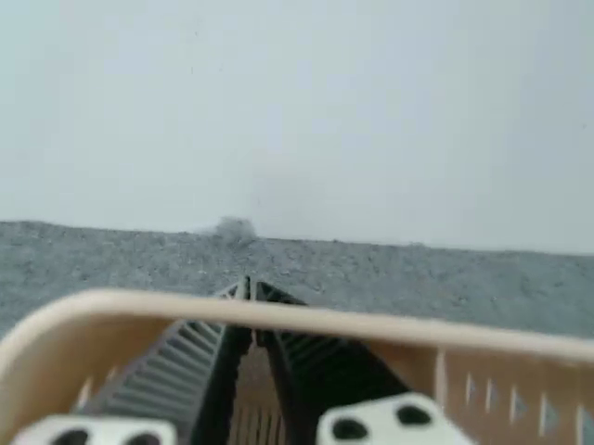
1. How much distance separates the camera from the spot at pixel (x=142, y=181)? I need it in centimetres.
~31.0 centimetres
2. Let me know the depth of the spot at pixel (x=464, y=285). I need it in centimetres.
~34.9 centimetres
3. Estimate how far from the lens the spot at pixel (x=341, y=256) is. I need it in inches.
~13.8 inches
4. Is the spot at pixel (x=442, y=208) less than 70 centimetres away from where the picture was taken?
yes
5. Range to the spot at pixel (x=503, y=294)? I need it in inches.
~13.8 inches
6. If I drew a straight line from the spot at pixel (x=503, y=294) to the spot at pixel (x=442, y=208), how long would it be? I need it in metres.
~0.088 metres
